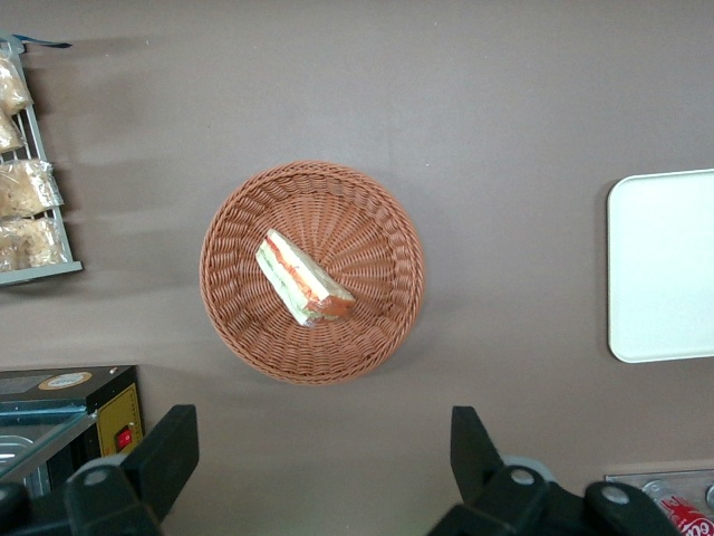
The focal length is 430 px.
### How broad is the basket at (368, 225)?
Around 29.2cm.

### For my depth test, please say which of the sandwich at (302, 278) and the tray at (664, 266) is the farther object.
The tray.

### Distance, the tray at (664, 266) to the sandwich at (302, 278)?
Around 50.6cm.

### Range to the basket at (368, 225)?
Around 59.4cm.

